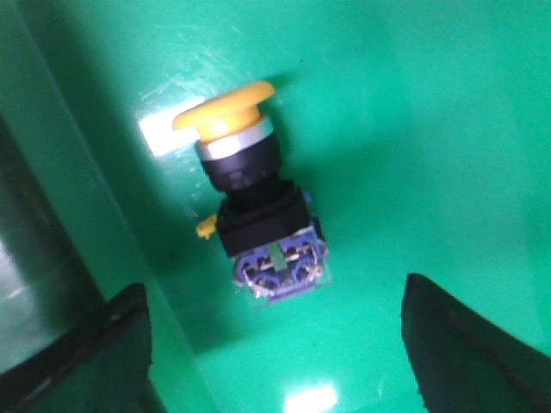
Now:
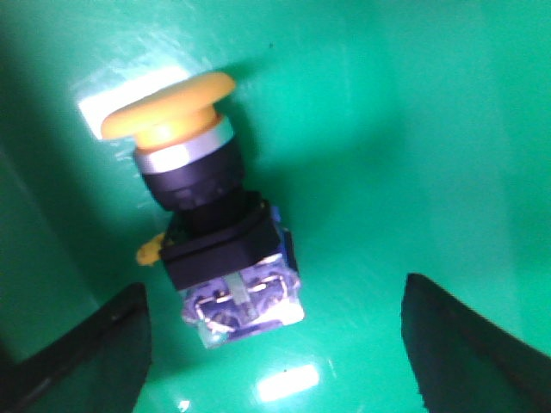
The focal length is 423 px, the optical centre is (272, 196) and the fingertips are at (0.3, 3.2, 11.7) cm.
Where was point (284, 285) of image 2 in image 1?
[315, 254]
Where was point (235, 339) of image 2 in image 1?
[274, 301]
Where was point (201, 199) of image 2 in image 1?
[249, 179]
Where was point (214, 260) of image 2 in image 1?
[259, 231]
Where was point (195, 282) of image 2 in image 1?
[243, 250]
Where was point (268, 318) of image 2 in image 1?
[302, 283]
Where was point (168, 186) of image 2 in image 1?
[223, 169]
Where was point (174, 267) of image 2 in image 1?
[227, 236]
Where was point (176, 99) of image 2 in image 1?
[230, 99]
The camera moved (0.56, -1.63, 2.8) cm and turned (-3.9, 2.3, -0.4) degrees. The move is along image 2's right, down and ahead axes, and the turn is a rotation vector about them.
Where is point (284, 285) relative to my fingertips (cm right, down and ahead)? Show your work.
Match in image 1: (315, 254)
Lens distortion: small
With the camera's turn undone = (315, 254) rotated by (3.9, -2.3, 0.4) degrees = (297, 225)
Disparity in y = 225 − 285 = -60 px
Pixels from centre = 225 − 196 = 29 px
Depth = (focal length × move down − pixels from centre × move ahead) ÷ disparity = (423 × (-1.63) − 29 × 2.8) ÷ (-60) = (-689.49 − 81.2) ÷ (-60) = -770.69 ÷ (-60) = 12.8 cm
Right of the camera = (x − centre x) × depth ÷ focal length = (284 − 272) × 12.8 ÷ 423 = 0.4 cm
Down from the camera = (y − centre y) × depth ÷ focal length = (285 − 196) × 12.8 ÷ 423 = 2.7 cm
From the fingertips = (right, down, depth) − fingertips = (0.4, 2.7, 12.8) − (0.3, 3.2, 11.7) = (0.1, -0.5, 1.1) cm
Between the fingers? maybe
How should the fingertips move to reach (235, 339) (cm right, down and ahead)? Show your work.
Match in image 1: (274, 301)
Lens distortion: small
With the camera's turn undone = (274, 301) rotated by (3.9, -2.3, 0.4) degrees = (256, 271)
Disparity in y = 271 − 339 = -68 px
Pixels from centre = 271 − 196 = 75 px
Depth = (focal length × move down − pixels from centre × move ahead) ÷ disparity = (423 × (-1.63) − 75 × 2.8) ÷ (-68) = (-689.49 − 210) ÷ (-68) = -899.49 ÷ (-68) = 13.2 cm
Right of the camera = (x − centre x) × depth ÷ focal length = (235 − 272) × 13.2 ÷ 423 = -1.2 cm
Down from the camera = (y − centre y) × depth ÷ focal length = (339 − 196) × 13.2 ÷ 423 = 4.5 cm
From the fingertips = (right, down, depth) − fingertips = (-1.2, 4.5, 13.2) − (0.3, 3.2, 11.7) = (-1.5, 1.3, 1.5) cm
Between the fingers? maybe
